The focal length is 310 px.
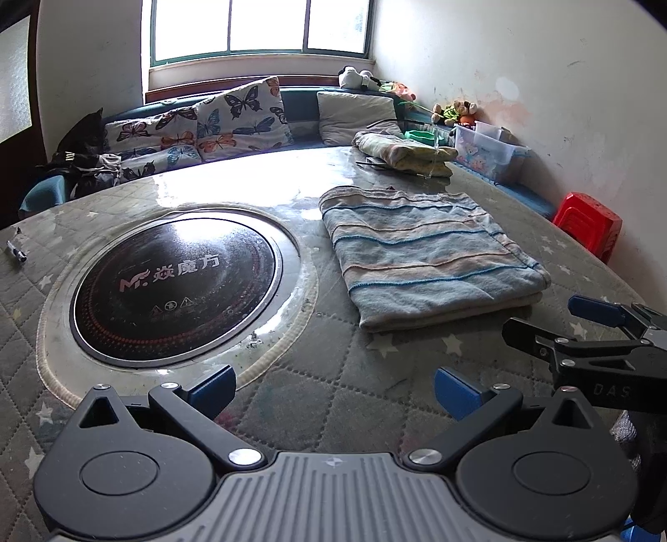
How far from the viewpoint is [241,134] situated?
1.611 metres

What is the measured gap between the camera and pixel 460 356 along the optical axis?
23.0 centimetres

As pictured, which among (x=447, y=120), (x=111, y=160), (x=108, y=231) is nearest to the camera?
(x=108, y=231)

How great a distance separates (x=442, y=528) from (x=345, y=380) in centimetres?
17.0

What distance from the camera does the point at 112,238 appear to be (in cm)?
33.0

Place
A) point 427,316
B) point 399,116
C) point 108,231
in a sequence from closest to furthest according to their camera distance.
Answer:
point 427,316
point 108,231
point 399,116

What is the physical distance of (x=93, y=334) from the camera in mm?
217

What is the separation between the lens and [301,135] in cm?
186.0

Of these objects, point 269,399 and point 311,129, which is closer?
point 269,399

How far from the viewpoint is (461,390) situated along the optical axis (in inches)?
4.47

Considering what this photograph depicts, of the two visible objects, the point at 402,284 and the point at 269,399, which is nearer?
the point at 269,399

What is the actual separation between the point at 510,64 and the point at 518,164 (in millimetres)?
686

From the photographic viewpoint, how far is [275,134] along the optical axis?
1.704 m

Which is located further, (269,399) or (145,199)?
(145,199)

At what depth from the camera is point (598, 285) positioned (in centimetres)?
33.0

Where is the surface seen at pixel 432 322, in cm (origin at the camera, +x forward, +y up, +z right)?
(24.7, -2.4, 7.9)

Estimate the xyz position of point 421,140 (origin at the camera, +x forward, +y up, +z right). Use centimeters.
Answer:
(172.3, 95.2, 53.1)

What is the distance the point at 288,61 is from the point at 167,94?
1.087m

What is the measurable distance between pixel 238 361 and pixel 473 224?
0.290 metres

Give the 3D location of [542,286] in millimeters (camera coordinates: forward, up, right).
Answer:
(261, 6, 206)

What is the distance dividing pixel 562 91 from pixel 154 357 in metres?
2.013

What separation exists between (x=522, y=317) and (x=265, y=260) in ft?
0.878

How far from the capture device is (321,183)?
0.471 m
